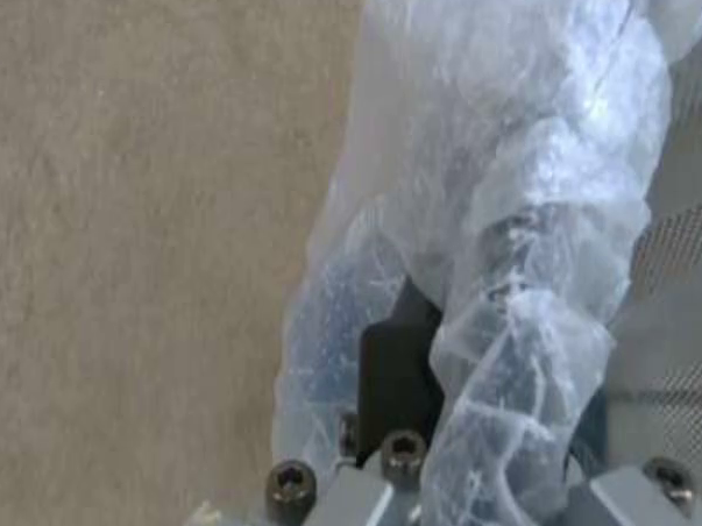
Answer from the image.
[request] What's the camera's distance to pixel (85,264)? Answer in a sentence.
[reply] Pixel (85,264) appears at a camera distance of 43.4 centimeters.
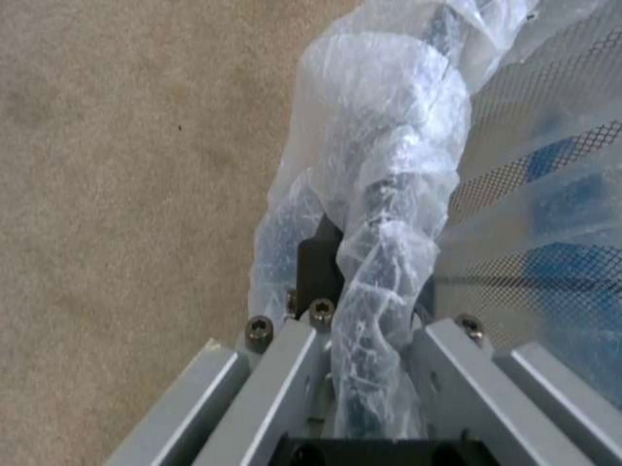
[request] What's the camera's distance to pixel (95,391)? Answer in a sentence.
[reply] Pixel (95,391) appears at a camera distance of 35.5 centimeters.
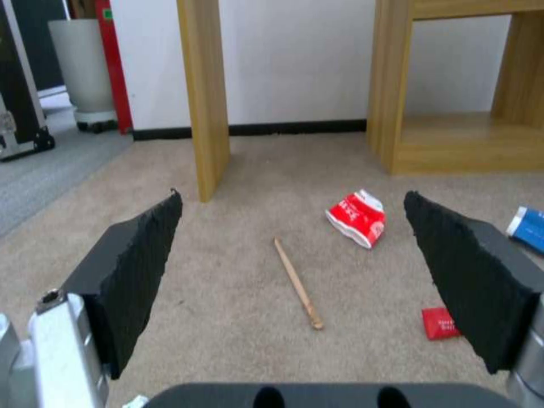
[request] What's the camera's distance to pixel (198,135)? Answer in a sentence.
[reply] Pixel (198,135) appears at a camera distance of 85.1 centimeters.
